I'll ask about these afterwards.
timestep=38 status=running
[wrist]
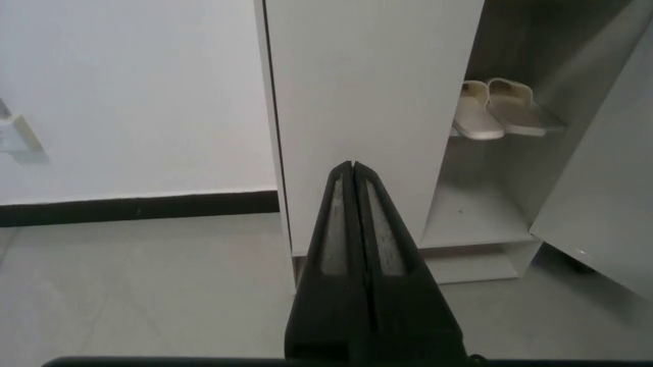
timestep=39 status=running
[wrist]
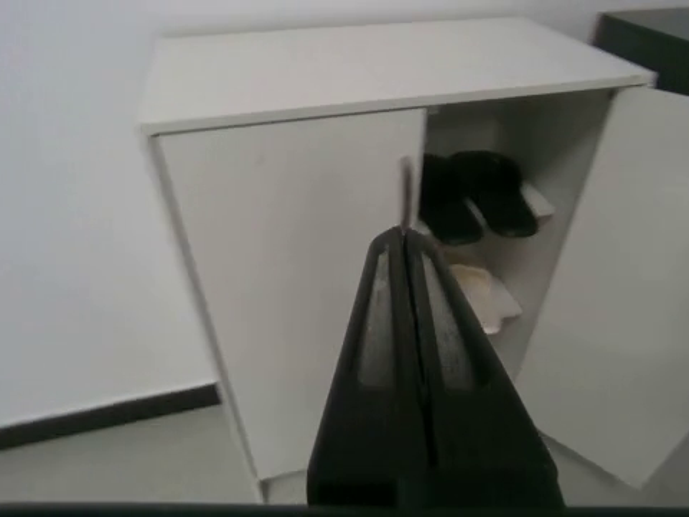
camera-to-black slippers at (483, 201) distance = 54.0 cm.
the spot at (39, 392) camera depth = 74.1 cm.
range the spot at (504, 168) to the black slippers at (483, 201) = 6.4 cm.
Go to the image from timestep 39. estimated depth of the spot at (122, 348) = 73.4 cm.
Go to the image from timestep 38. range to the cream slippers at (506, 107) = 51.1 cm.
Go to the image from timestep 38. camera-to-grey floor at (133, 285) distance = 64.5 cm.
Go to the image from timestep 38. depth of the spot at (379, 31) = 32.8 cm.
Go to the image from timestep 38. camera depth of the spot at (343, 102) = 37.2 cm.
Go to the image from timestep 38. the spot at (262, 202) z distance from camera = 75.1 cm.
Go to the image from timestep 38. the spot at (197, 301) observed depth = 61.9 cm.
